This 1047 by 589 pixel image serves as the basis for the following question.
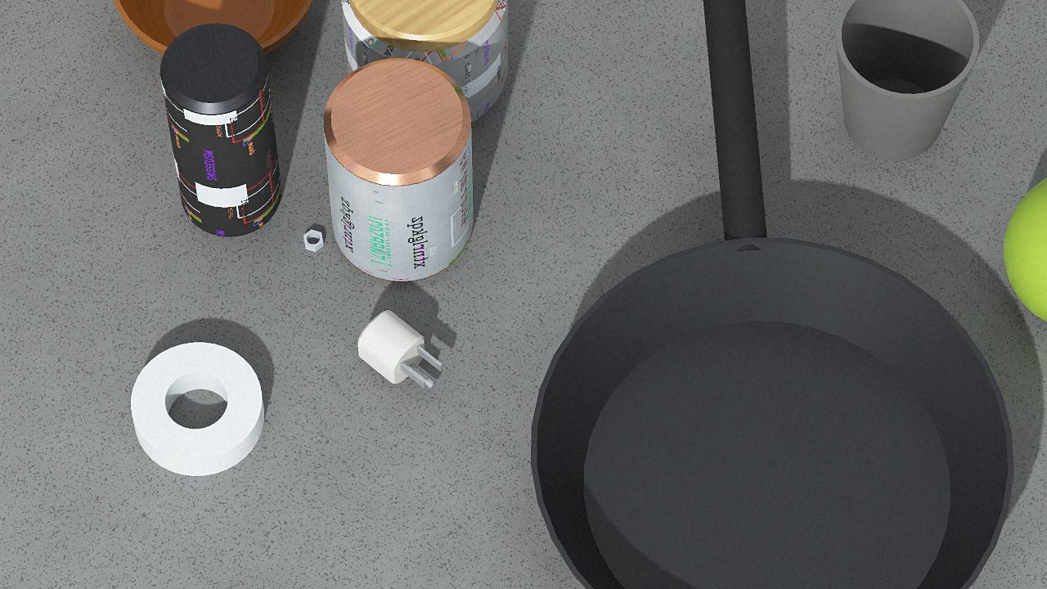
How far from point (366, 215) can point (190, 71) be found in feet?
0.38

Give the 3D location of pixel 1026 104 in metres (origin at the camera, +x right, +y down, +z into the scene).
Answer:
(0.269, -0.102, 1.951)

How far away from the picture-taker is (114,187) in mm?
1926

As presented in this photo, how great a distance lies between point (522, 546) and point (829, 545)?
15.4 cm

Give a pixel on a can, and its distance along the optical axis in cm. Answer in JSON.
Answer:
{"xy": [222, 128], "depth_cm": 180.9}

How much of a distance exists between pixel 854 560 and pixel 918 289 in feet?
0.47

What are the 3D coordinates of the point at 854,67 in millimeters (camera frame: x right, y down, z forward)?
(175, -120, 1926)

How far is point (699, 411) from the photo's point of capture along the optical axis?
186.1cm

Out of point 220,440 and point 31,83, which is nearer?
point 220,440

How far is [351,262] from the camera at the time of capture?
6.233ft

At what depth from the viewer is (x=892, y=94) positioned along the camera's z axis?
1.86 m

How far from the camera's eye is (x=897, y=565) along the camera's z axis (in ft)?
5.97

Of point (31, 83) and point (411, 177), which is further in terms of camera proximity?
point (31, 83)

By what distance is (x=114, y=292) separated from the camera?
1.90 m

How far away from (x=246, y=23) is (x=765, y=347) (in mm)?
338

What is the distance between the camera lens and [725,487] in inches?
72.46

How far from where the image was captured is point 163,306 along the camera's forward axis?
1.89m
